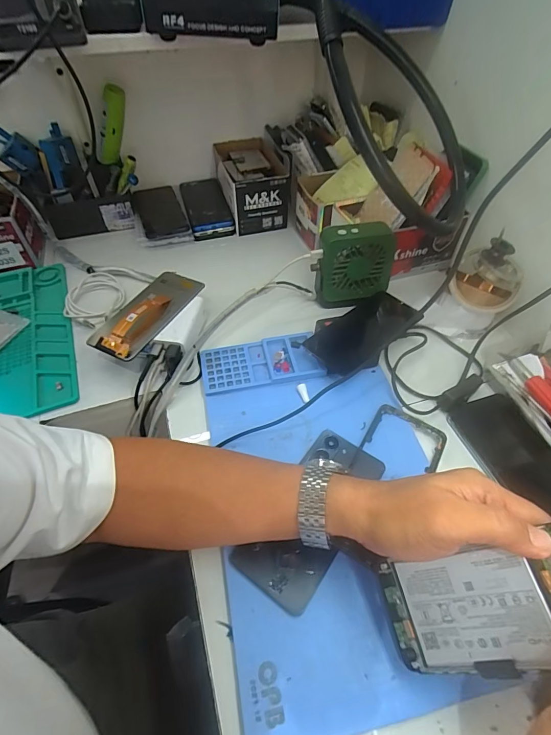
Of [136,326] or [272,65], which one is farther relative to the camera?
[272,65]

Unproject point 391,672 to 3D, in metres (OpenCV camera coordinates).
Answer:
(0.087, 0.230, 0.284)

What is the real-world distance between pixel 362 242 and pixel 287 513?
354mm

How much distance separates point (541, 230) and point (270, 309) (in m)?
0.371

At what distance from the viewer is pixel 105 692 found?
0.385 metres

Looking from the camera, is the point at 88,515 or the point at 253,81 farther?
the point at 253,81

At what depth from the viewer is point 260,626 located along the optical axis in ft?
0.990

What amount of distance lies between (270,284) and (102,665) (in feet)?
1.544

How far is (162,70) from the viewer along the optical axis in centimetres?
50.5

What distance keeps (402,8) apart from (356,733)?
80.8 cm

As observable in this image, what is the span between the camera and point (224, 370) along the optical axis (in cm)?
46.3

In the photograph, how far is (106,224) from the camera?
677 mm

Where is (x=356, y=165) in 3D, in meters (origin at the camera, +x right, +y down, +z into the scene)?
(0.129, -0.322, 0.602)

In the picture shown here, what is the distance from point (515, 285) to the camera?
0.468 meters

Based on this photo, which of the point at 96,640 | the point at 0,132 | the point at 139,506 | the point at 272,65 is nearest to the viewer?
the point at 139,506

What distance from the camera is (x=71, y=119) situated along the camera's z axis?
0.619m

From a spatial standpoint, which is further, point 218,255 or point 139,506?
point 218,255

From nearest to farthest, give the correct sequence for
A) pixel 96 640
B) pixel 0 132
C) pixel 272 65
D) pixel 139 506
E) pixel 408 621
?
1. pixel 408 621
2. pixel 139 506
3. pixel 96 640
4. pixel 272 65
5. pixel 0 132

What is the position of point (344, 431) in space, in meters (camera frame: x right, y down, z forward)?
(0.075, 0.070, 0.414)

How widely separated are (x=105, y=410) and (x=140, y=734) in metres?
0.333

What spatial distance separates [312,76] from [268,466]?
0.630 m

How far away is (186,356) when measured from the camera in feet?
1.476

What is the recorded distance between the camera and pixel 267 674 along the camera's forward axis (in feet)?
0.928
